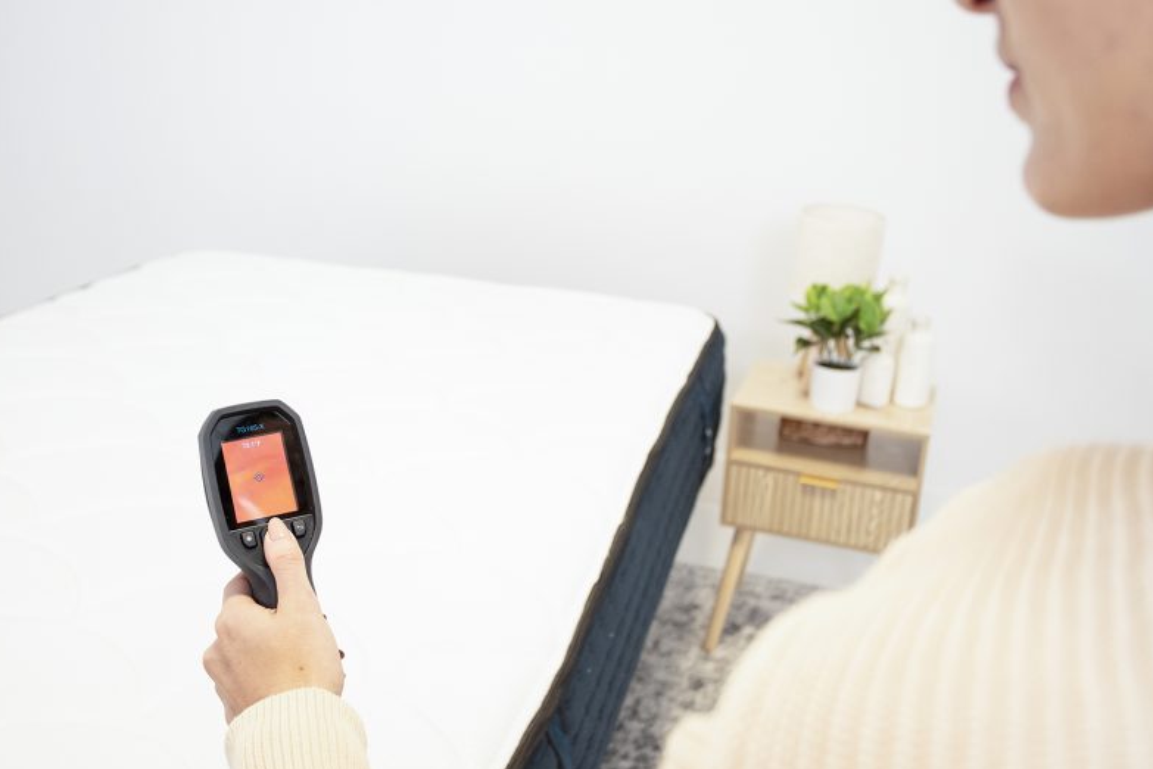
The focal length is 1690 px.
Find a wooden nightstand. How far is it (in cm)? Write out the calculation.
Pixel: (815, 478)
Edge pixels: (723, 513), (931, 426)
Apparent size = √((931 - 723)² + (513 - 426)²) = 225 px
Real size ≈ 42.6 cm
Distance from the camera = focal length × real size / apparent size = 1690 × 42.6 / 225 = 320.0 cm
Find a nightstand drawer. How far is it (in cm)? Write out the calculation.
Pixel: (815, 507)
Edge pixels: (723, 492), (910, 522)
Apparent size = √((910 - 723)² + (522 - 492)²) = 189 px
Real size ≈ 35.5 cm
Distance from the camera = focal length × real size / apparent size = 1690 × 35.5 / 189 = 317.4 cm
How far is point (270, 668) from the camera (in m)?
1.698
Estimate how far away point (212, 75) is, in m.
3.873
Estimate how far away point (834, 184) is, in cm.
343.1
